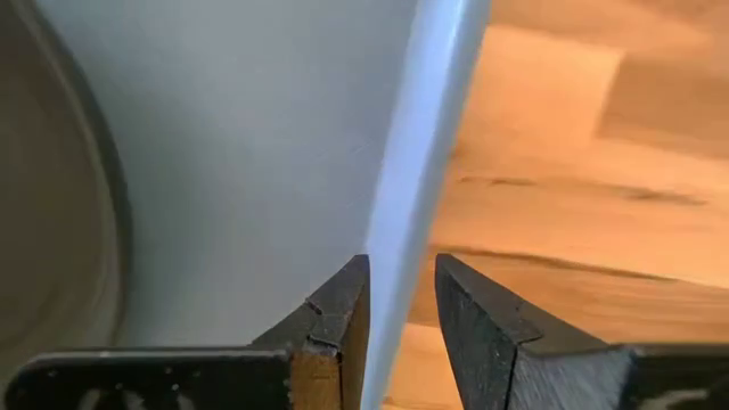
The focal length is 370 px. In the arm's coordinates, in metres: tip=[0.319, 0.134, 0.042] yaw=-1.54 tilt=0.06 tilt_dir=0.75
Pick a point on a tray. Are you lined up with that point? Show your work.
Tray: pixel (415, 171)
Spot straight below the gripper: (401, 214)
Error right in the picture ≈ 0.005 m
Error up in the picture ≈ 0.018 m
Picture right, in the arm's axes = (cos(yaw), sin(yaw)) = (cos(-1.54), sin(-1.54)) = (0.031, -1.000)
Picture up, in the arm's axes = (-sin(yaw), cos(yaw)) = (1.000, 0.031)
Move = error right · picture right + error up · picture up = 0.005 · (0.031, -1.000) + 0.018 · (1.000, 0.031) = (0.018, -0.004) m
New position = tip + move = (0.319, 0.134) + (0.018, -0.004) = (0.337, 0.130) m
Distance to move = √(0.018² + (-0.004)²) = 0.018 m
Lined up (within 0.02 m)? 0.018 < 0.02, so yes
